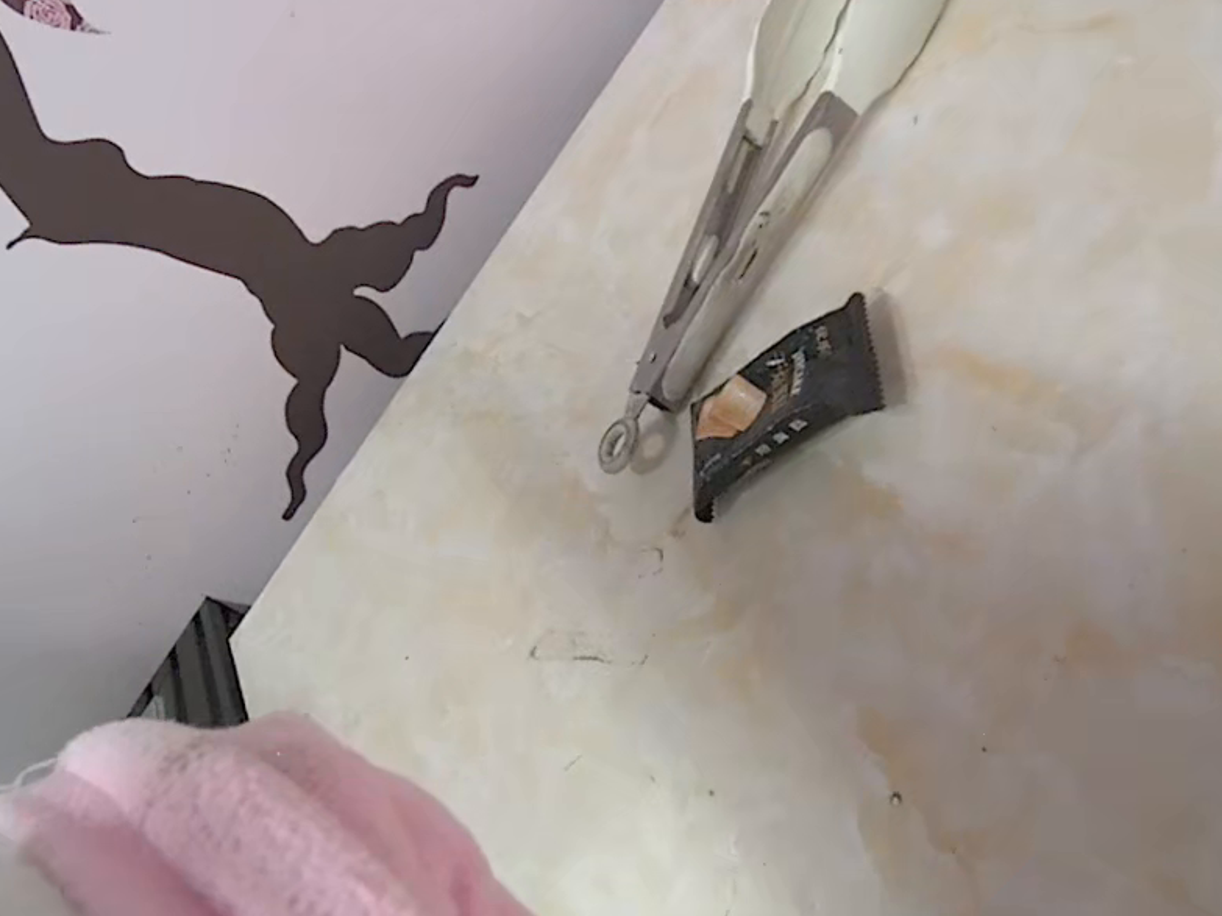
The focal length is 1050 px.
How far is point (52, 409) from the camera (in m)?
0.653
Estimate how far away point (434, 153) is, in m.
0.681
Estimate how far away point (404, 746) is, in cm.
48.3
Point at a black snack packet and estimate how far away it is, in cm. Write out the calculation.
Location: (787, 397)
Edge pixels: (692, 465), (877, 343)
Span in the image = sqrt((877 - 692)**2 + (465 - 343)**2) = 222 px
True span ~ 7.7 cm
Distance = focal length * true span / span in the image = 1050 * 7.7 / 222 = 36.4 cm
